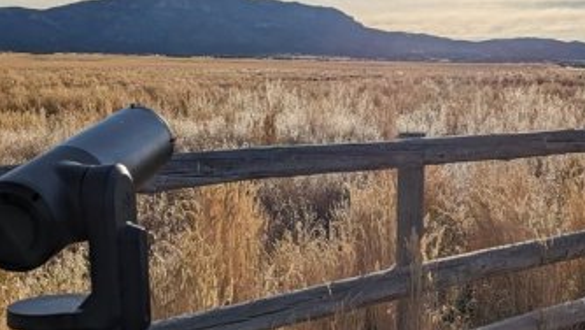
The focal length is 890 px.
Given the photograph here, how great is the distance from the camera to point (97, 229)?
1.66 m

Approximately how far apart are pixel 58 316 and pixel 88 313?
0.18 ft

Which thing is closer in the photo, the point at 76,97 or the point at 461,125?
the point at 461,125

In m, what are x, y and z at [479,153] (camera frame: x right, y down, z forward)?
(0.96, -0.06, 4.53)

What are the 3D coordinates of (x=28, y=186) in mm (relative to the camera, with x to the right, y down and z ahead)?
(-470, 39, 1629)

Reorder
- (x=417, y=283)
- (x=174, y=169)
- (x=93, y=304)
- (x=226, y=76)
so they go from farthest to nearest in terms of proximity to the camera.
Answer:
(x=226, y=76) → (x=417, y=283) → (x=174, y=169) → (x=93, y=304)

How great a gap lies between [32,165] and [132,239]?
228mm

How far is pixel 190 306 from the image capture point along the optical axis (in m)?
4.27

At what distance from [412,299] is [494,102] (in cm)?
1695

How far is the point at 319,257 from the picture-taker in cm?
511

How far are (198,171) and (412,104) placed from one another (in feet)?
58.0

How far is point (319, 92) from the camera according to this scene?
90.9 ft

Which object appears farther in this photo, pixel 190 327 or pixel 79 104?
pixel 79 104

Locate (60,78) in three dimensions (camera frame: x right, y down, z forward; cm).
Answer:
(-965, -363, 3785)

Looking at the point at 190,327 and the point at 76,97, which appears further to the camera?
the point at 76,97

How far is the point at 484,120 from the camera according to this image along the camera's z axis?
1469 cm

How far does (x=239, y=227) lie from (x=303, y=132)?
9.27 m

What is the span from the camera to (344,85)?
30783mm

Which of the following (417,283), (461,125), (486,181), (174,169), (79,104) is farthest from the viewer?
(79,104)

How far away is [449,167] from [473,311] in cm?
349

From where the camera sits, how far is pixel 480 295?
17.7 feet

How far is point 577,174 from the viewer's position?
9569 millimetres

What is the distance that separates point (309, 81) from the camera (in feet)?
129
